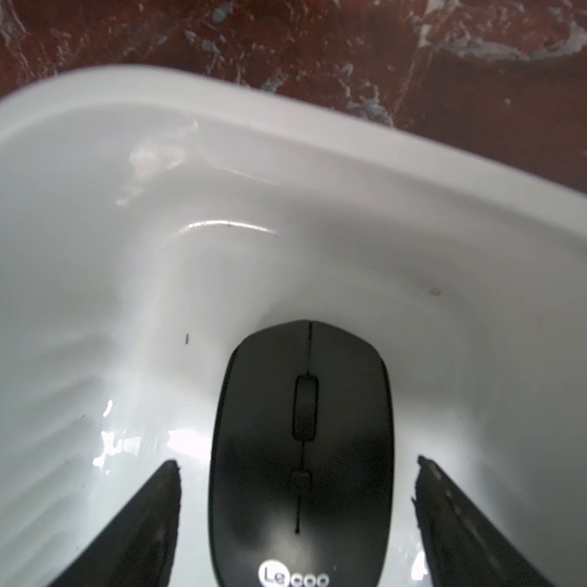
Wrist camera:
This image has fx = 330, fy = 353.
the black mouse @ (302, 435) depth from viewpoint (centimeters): 9.8
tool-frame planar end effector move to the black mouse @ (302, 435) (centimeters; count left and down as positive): (-0.1, -0.8)
